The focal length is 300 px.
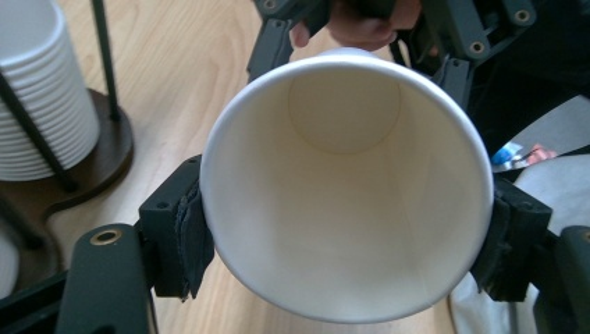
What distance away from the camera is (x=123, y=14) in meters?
0.317

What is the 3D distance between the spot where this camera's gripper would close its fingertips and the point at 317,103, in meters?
0.046

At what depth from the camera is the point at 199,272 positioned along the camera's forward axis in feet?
0.270

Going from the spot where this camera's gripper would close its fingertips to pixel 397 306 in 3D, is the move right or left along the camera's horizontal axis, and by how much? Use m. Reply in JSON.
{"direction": "right", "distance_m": 0.018}

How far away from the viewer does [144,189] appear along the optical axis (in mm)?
216

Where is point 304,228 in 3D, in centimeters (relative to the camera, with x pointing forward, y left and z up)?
(10.4, -0.3, -2.1)

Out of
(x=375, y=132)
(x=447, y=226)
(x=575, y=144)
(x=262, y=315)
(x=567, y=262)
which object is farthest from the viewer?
(x=575, y=144)

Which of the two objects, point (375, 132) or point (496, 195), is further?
point (375, 132)

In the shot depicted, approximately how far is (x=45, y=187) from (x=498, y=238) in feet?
0.768

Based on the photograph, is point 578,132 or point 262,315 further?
point 578,132

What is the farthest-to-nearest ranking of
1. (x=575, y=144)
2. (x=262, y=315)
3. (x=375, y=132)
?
(x=575, y=144)
(x=262, y=315)
(x=375, y=132)

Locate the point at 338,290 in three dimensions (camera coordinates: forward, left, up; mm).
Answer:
(88, -13, -36)

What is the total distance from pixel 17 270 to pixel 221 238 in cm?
15.4

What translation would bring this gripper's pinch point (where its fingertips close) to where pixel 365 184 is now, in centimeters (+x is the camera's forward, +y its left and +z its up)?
(1.5, -2.0, 0.0)

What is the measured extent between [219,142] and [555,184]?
312 millimetres

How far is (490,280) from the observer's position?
74 mm

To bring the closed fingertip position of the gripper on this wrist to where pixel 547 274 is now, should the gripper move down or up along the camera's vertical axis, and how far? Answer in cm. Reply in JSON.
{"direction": "down", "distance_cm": 1.7}

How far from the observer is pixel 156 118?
0.254 metres

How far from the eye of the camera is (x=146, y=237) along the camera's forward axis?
71 millimetres

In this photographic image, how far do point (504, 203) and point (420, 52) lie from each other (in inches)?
3.78

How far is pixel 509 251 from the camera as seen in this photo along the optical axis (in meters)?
0.070

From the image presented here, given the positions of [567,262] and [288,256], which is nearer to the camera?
[567,262]

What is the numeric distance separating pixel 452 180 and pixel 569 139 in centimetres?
241.1

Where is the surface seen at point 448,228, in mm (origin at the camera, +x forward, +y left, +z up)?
(80, -41, -17)

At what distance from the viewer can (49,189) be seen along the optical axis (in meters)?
0.186

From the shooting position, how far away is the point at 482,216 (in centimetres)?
7.1

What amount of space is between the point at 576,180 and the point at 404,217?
265mm
